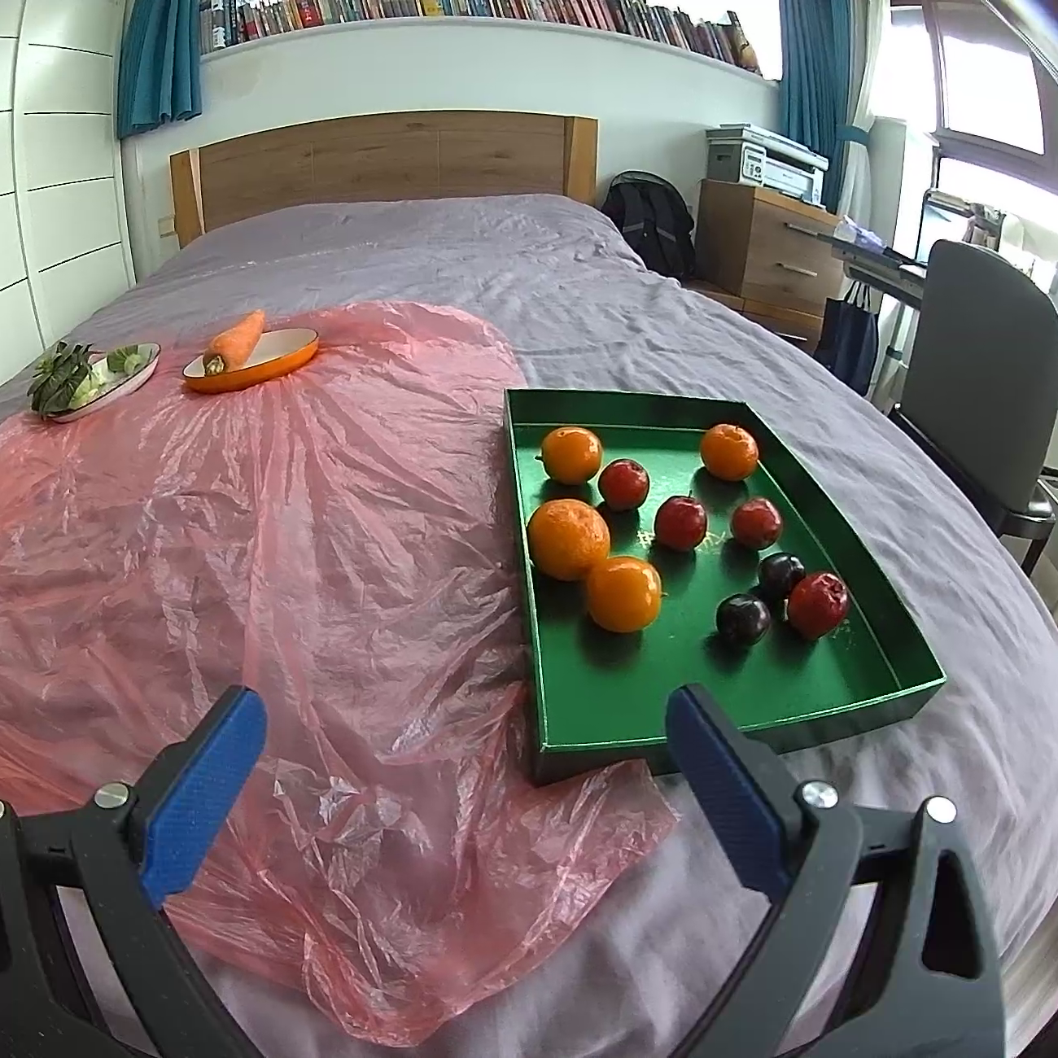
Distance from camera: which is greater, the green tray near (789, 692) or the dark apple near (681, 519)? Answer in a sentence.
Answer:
For the green tray near (789, 692) versus the dark apple near (681, 519), the deeper object is the dark apple.
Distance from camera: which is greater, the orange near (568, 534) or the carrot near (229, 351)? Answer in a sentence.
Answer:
For the orange near (568, 534) versus the carrot near (229, 351), the deeper object is the carrot.
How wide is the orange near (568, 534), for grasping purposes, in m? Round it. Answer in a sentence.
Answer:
Side to side, the width of the orange near (568, 534) is about 0.04 meters.
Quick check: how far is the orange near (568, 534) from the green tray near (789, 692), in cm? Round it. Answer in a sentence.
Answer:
The direct distance between the orange near (568, 534) and the green tray near (789, 692) works out to 14 centimeters.
